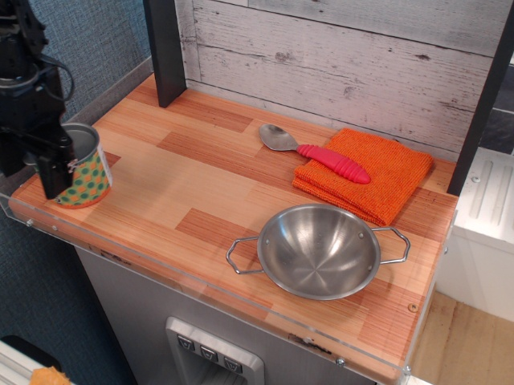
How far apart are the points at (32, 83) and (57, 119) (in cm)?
3.7
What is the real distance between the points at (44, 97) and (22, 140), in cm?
4.4
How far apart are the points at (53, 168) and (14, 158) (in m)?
0.07
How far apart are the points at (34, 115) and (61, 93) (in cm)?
3.0
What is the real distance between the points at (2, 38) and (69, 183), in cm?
13.5
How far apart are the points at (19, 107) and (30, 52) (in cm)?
4.3
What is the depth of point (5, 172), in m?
0.44
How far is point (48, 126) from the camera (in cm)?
39.6
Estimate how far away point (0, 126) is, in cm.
42.0
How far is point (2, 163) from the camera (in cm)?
43.3
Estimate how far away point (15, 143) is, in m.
0.41
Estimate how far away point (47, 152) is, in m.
0.39
